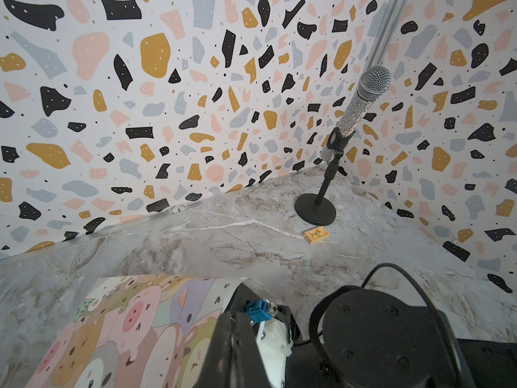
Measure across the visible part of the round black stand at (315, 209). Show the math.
Real span: about 11.2 cm
Opposite edges: (296, 200), (334, 218)
Span in pixels = sqrt((334 - 296)^2 + (218 - 200)^2) = 42 px
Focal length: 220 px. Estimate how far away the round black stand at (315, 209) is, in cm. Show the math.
Depth = focal length * real span / span in pixels = 220 * 11.2 / 42 = 58.7 cm
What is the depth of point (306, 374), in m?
0.195
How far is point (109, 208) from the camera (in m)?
0.514
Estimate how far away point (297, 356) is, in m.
0.207
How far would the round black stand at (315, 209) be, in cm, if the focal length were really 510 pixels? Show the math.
Depth = focal length * real span / span in pixels = 510 * 11.2 / 42 = 136.0 cm
